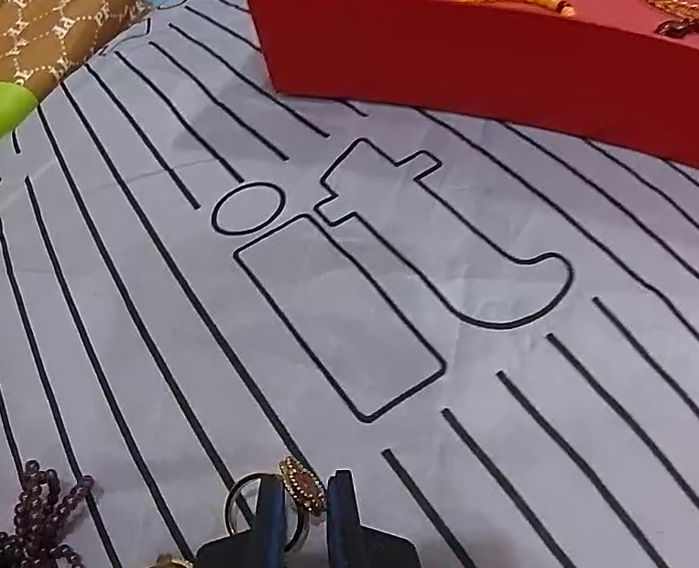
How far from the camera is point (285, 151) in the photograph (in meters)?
0.21

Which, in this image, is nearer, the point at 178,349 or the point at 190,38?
the point at 178,349

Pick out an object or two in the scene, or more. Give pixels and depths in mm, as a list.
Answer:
- shallow red cardboard tray (580, 105): 187 mm
- grey bedsheet (488, 380): 145 mm

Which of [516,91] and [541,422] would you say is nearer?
[541,422]

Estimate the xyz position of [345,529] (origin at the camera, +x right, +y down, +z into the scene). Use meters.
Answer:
(0.000, 0.044, 0.095)

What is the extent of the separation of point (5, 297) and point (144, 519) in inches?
4.44

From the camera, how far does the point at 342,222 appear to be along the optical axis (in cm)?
18.6

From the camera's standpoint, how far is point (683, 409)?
13.1 centimetres

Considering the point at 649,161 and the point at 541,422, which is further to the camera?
the point at 649,161

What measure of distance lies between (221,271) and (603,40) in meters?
0.15

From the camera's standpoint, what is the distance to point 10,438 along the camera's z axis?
0.15m

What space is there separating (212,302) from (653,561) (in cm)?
14.5

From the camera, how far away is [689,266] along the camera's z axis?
0.16 meters

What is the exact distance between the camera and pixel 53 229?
20.8 cm

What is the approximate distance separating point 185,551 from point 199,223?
0.371 feet

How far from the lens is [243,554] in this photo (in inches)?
3.44

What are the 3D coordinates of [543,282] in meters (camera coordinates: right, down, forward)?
(0.057, -0.001, 0.161)

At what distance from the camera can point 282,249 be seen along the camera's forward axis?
0.18 meters
